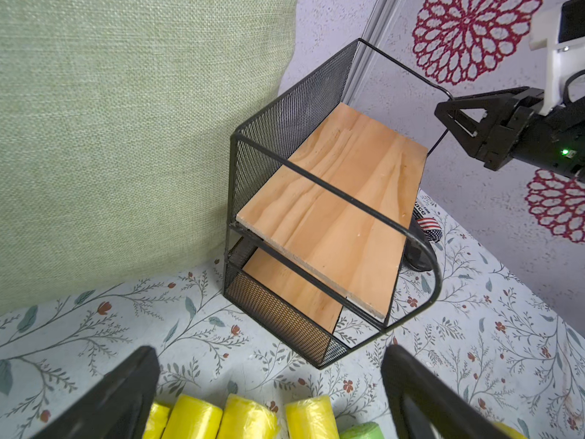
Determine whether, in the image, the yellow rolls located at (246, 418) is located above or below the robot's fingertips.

below

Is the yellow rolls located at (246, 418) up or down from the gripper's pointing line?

down

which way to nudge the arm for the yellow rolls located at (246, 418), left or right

left

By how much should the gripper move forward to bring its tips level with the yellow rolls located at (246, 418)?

about 2.8 inches

